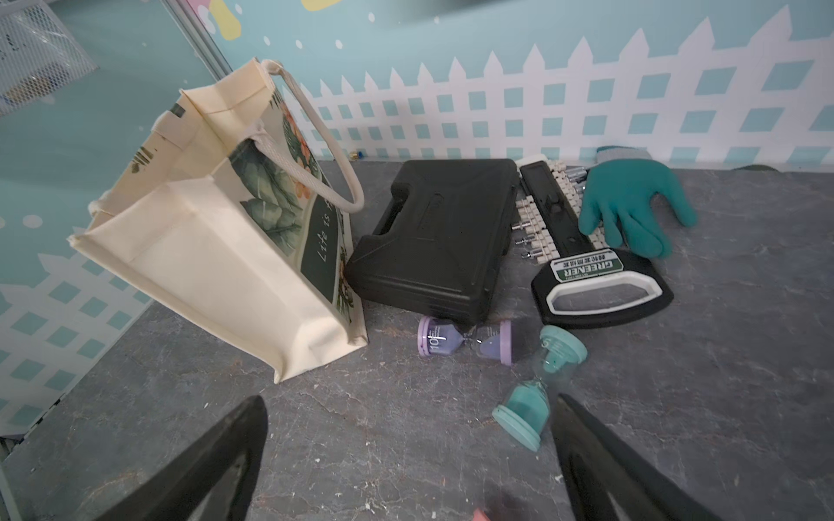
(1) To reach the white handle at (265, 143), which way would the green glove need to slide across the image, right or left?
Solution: left
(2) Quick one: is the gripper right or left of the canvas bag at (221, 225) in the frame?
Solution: right
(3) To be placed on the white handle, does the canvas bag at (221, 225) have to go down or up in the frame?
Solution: up
